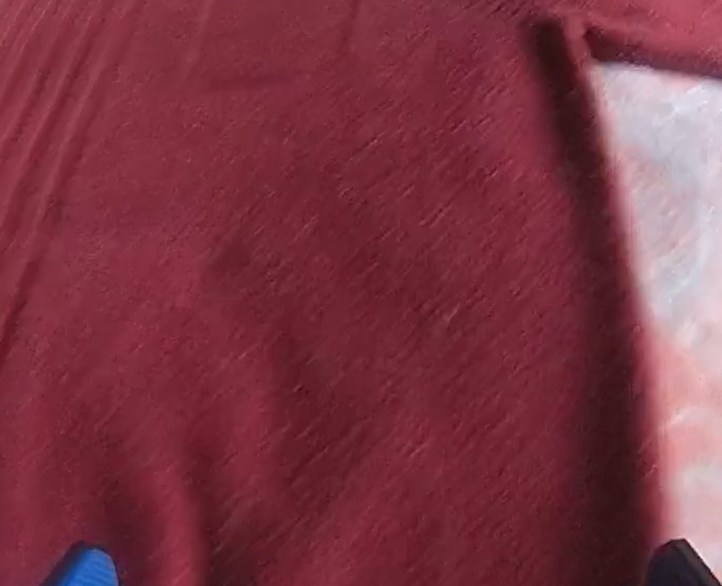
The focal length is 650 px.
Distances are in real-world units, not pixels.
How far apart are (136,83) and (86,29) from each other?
8.7cm

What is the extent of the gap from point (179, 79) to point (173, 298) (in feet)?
0.449

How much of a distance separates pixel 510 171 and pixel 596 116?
0.049 meters

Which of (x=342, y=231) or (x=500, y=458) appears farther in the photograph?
(x=342, y=231)

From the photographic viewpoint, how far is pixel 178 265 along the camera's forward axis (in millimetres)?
254

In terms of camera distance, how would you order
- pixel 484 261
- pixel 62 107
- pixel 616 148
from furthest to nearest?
1. pixel 62 107
2. pixel 616 148
3. pixel 484 261

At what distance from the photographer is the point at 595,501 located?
7.06 inches

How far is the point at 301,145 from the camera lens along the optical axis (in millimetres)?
278

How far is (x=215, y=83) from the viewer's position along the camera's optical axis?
12.19 inches

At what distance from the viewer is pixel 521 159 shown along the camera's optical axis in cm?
25.3

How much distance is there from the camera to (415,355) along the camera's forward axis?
0.216 m

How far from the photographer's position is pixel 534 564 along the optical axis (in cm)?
17.4

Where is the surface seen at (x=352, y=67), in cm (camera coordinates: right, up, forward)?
(-0.5, 11.0, 30.0)

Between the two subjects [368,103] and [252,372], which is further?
[368,103]

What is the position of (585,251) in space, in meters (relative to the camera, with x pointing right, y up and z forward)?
(0.081, 0.017, 0.225)

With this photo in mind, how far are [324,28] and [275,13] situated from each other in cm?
3.7

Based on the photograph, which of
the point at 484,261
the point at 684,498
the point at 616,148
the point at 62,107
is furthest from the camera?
the point at 62,107

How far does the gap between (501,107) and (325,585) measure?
206mm

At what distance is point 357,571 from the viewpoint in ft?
0.593

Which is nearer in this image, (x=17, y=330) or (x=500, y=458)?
(x=500, y=458)

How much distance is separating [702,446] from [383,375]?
0.117 metres

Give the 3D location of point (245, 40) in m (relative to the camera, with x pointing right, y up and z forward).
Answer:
(-0.062, 0.138, 0.326)

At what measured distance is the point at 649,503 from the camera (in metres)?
0.174
